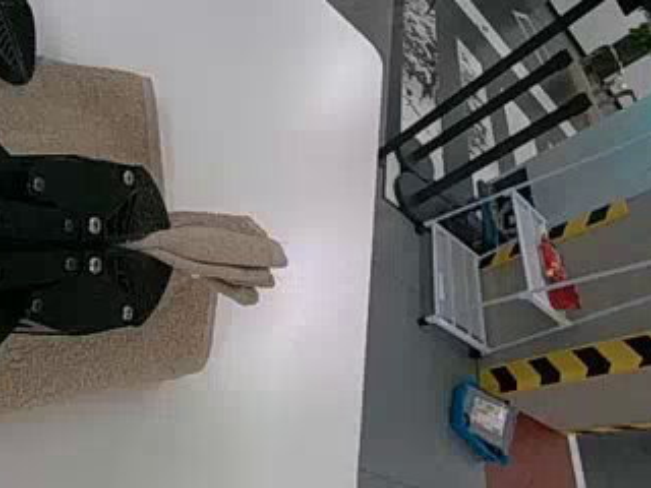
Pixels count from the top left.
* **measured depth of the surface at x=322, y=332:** 405 mm
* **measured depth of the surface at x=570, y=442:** 2434 mm
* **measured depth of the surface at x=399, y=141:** 2163 mm
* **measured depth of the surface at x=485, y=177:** 2899 mm
